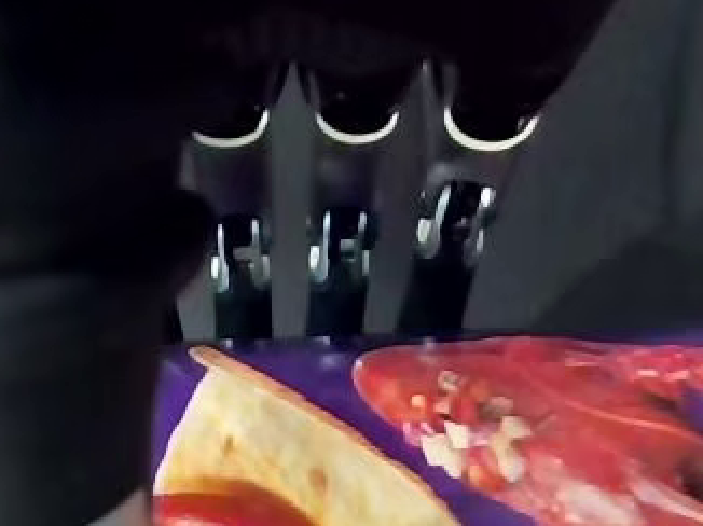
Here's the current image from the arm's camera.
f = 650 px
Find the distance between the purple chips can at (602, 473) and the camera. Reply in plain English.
The depth of the purple chips can at (602, 473) is 0.097 m.
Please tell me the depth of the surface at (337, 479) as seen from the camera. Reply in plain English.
The camera sees the surface at (337, 479) at a depth of 0.091 m.
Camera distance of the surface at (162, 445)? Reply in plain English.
In this image, the depth of the surface at (162, 445) is roughly 0.089 m.
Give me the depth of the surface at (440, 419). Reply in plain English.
The range from the camera to the surface at (440, 419) is 0.098 m.
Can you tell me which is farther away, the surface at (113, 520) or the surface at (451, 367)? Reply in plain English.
Of the surface at (113, 520) and the surface at (451, 367), the one sitting further away is the surface at (451, 367).
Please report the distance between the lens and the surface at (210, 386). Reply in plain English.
The estimated depth of the surface at (210, 386) from the camera is 0.095 m.
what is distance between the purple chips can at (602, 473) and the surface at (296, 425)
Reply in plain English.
A straight line from the purple chips can at (602, 473) to the surface at (296, 425) would be 0.044 m long.
